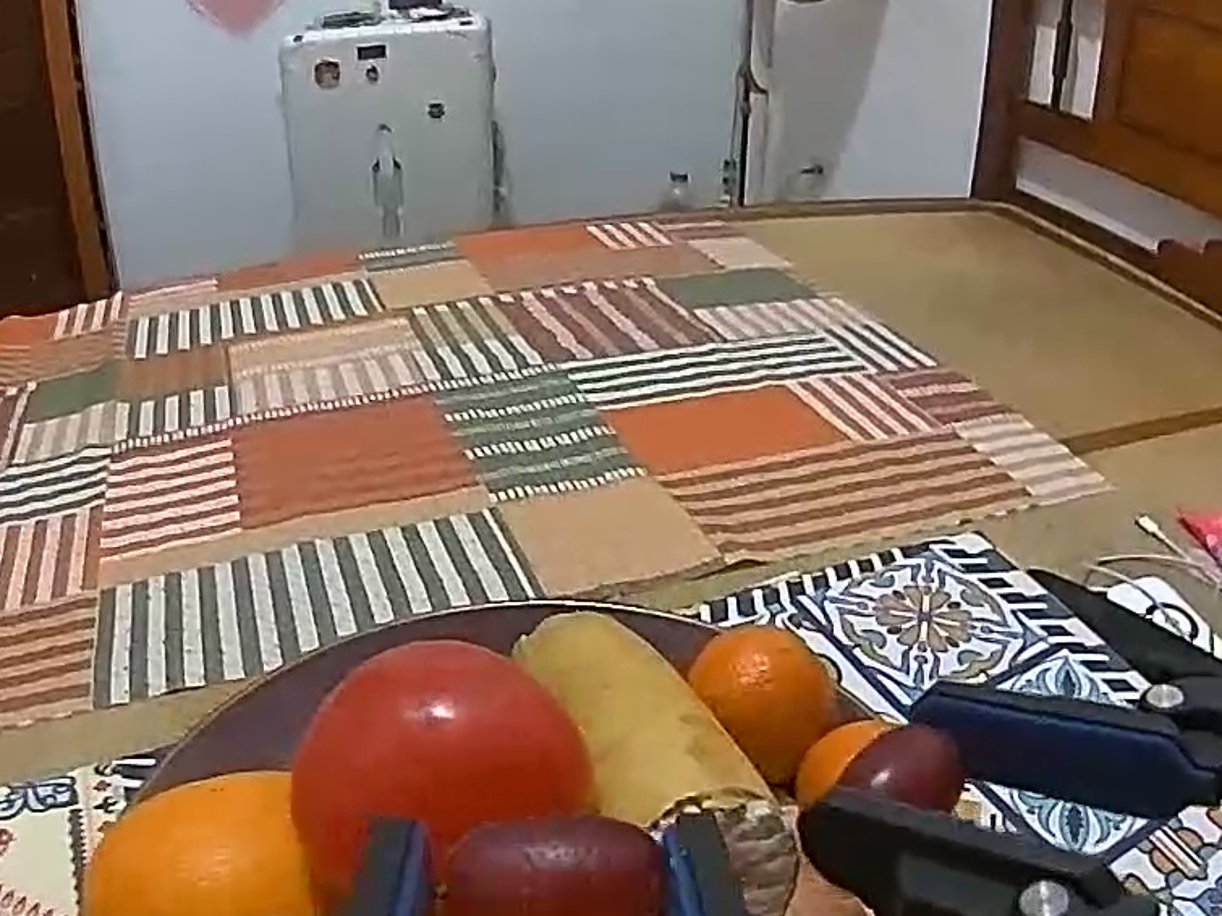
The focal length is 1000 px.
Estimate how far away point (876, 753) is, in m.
0.16
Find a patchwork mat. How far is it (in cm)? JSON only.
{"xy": [309, 473], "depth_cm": 75.9}
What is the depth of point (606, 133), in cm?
202.0
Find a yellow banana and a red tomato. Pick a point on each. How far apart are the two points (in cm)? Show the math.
Yellow banana: pixel (633, 725), depth ≈ 18.0 cm
Red tomato: pixel (439, 758), depth ≈ 14.3 cm
Offset across the image ≈ 3.1 cm
Depth offset = 18.0 - 14.3 = 3.7 cm
Total distance = √(offset across the image² + depth offset²) = √(3.1² + 3.7²) = 4.8 cm
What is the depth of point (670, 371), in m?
0.90
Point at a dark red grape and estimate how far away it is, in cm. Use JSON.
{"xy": [552, 887], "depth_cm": 11.4}
